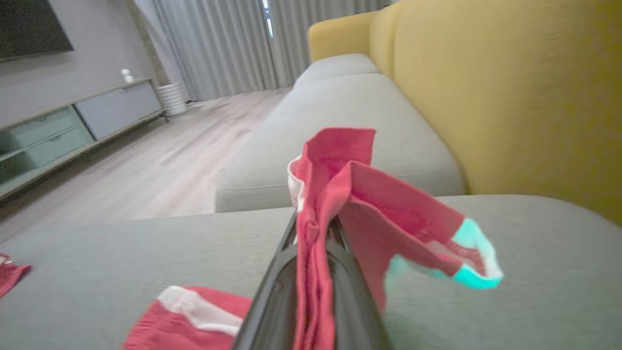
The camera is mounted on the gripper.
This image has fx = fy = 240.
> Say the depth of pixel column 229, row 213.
39.0 cm
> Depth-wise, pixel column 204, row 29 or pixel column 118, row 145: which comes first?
pixel column 118, row 145
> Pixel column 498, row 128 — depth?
40.1 cm
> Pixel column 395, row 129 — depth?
60.8 cm
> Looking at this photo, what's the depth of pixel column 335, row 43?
233.7 cm
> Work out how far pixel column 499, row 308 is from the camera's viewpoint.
19.5 cm
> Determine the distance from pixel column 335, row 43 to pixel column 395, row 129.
217.3 cm
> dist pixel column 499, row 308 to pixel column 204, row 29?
405.5 cm
